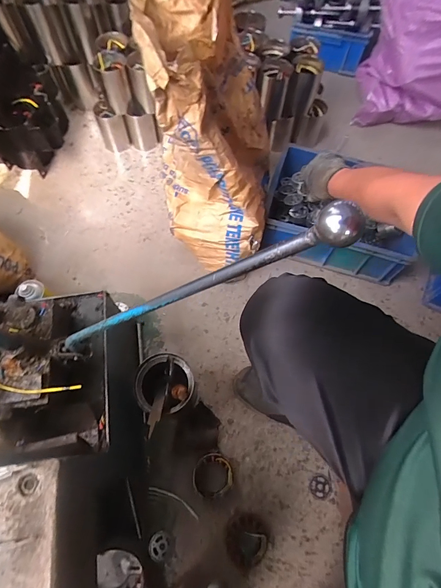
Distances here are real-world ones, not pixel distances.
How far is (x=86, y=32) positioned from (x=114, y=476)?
3.951 ft

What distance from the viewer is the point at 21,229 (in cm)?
99.2

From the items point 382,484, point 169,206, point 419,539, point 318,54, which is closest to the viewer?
point 419,539

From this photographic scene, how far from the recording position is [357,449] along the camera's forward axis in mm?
380

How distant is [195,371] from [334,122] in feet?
3.037

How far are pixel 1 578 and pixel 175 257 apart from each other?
0.749m

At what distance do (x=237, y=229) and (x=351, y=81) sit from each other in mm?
855

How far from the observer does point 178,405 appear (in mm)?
642

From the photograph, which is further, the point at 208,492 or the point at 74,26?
the point at 74,26

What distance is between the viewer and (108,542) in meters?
0.621

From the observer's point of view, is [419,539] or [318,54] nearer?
[419,539]

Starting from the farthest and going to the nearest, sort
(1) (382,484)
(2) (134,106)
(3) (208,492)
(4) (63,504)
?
(2) (134,106), (3) (208,492), (4) (63,504), (1) (382,484)

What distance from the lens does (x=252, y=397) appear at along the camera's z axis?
78.3cm

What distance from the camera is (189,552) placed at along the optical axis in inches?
26.81

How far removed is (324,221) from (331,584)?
77.3 centimetres

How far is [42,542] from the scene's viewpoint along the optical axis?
0.321 m

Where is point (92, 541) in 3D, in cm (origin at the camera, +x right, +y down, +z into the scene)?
(-23.3, 45.1, 60.5)

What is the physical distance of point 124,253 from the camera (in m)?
0.967

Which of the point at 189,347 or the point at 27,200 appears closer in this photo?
the point at 189,347

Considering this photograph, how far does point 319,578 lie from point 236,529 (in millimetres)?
188

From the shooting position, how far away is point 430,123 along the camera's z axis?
3.601 feet

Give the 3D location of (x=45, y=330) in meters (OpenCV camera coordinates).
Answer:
(-0.266, 0.056, 0.505)

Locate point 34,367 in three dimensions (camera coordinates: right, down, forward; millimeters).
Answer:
(-267, 106, 478)
